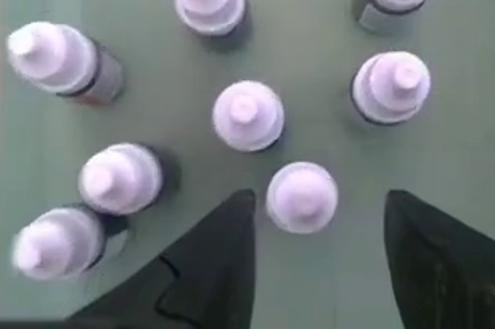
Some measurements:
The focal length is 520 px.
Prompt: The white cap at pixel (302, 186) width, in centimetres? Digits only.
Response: 1.6

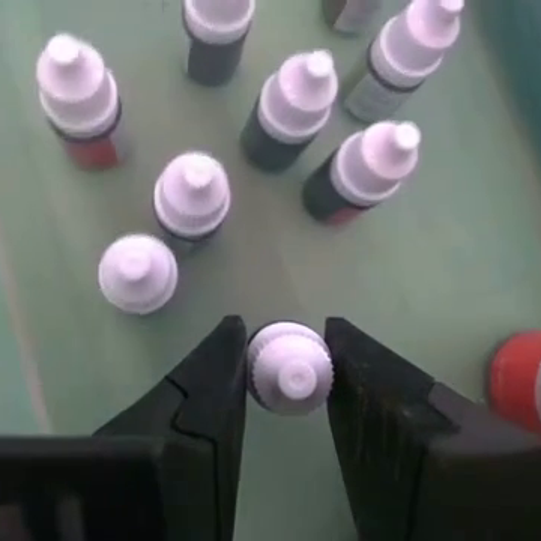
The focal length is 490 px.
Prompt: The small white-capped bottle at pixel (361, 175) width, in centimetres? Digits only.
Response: 1.7

